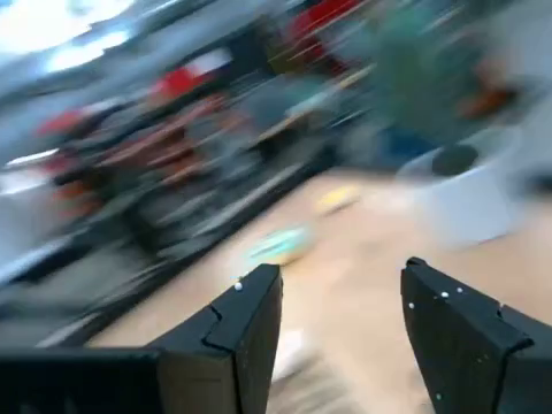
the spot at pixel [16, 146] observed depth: 3.094 metres
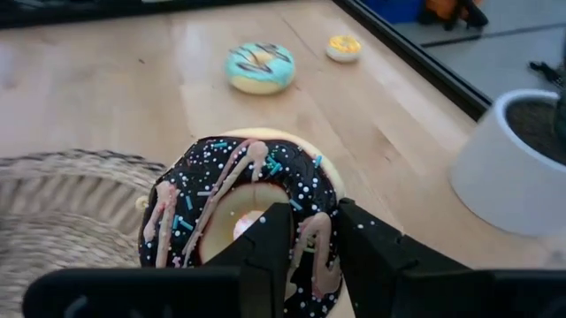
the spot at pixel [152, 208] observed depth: 0.103 metres
